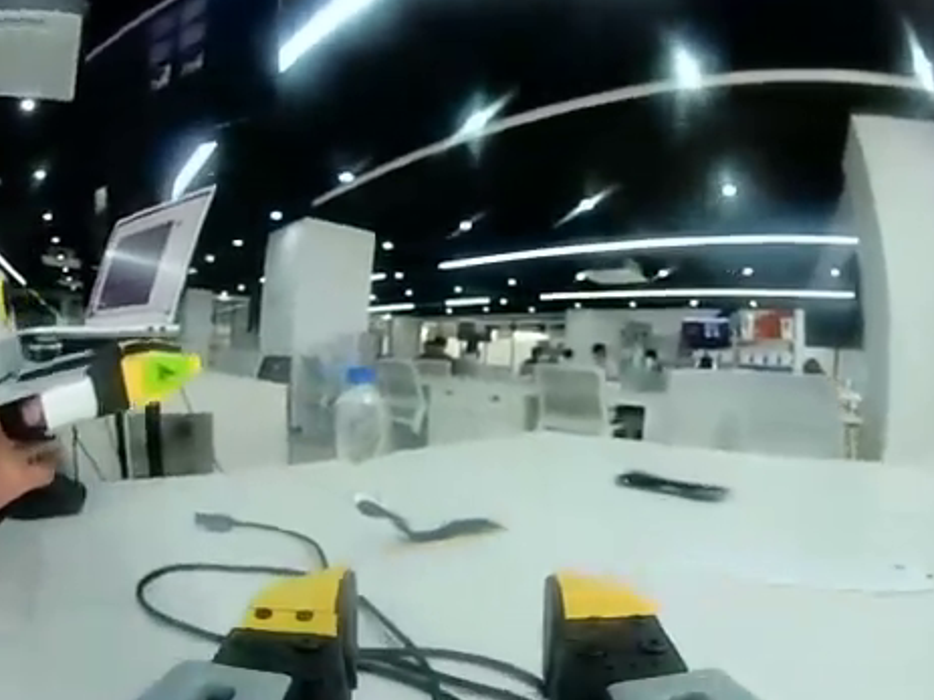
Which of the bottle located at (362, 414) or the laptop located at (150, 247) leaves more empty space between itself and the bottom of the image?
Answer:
The laptop.
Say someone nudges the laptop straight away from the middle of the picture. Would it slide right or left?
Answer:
Left.
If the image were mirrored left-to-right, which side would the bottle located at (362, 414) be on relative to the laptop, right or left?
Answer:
Left.
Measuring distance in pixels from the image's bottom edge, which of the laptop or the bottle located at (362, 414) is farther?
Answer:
The laptop.
